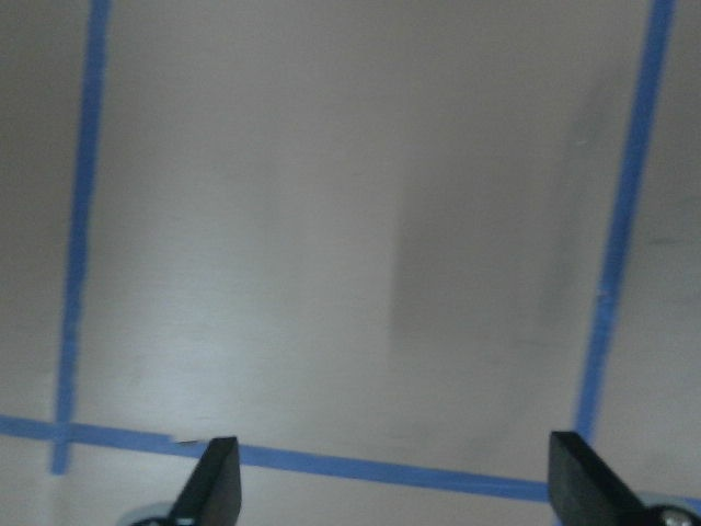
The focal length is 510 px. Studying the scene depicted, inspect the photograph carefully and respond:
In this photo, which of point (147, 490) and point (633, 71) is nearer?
point (633, 71)

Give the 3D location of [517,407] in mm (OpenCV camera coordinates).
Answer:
(76, 67, 235)

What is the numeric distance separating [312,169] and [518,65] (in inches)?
3.95

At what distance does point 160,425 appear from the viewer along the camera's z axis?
0.245 metres

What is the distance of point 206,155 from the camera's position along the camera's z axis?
0.759 ft

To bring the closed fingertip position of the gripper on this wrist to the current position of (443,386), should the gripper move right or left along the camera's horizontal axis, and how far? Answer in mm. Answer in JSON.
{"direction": "right", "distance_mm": 30}

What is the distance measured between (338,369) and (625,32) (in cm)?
19.4

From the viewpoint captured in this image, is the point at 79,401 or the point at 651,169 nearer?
the point at 651,169

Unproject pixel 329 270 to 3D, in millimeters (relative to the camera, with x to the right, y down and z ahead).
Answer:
(-11, 3, 234)

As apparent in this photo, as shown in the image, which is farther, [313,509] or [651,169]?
[313,509]

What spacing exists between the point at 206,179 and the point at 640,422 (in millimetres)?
228

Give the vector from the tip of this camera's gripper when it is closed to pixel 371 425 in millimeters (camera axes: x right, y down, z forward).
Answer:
(-3, 19, 79)

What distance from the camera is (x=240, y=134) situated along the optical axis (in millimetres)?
230

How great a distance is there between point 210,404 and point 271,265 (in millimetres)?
73

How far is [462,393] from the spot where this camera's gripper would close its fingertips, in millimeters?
85

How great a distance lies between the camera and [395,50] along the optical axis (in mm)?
223

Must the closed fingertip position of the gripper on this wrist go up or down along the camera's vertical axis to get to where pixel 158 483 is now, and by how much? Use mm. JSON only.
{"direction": "down", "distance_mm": 50}

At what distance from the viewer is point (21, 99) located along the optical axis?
0.233 metres

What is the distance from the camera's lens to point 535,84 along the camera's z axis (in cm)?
22.1

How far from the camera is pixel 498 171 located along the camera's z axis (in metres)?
0.226

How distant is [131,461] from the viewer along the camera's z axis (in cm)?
24.7

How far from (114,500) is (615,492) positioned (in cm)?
23.2

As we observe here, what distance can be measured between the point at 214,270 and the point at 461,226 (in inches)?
4.53

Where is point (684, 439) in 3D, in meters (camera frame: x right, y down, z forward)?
(0.152, 0.081, 0.233)

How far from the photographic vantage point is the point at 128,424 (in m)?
0.246
